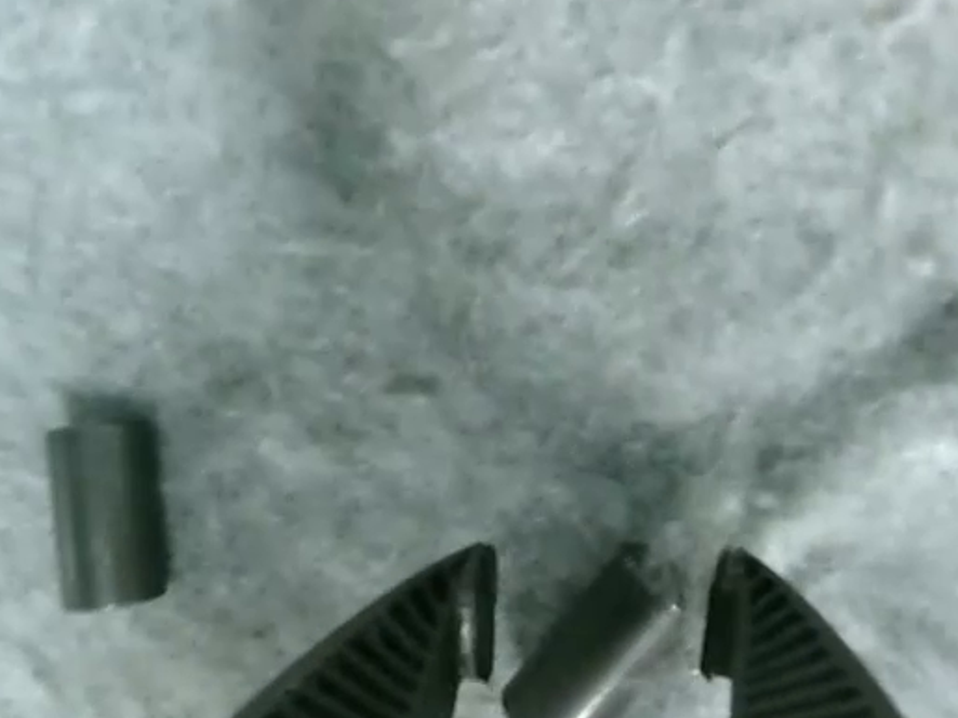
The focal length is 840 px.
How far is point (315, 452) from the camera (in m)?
0.156
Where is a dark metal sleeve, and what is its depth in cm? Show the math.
Position in the image: (586, 679)
Edge pixels: (551, 623), (624, 678)
Span in the image = sqrt((624 - 551)^2 + (678 - 623)^2) = 91 px
Actual span ≈ 1.4 cm
Depth = focal length * actual span / span in the image = 840 * 1.4 / 91 = 12.9 cm
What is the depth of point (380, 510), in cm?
15.3
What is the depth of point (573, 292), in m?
0.141
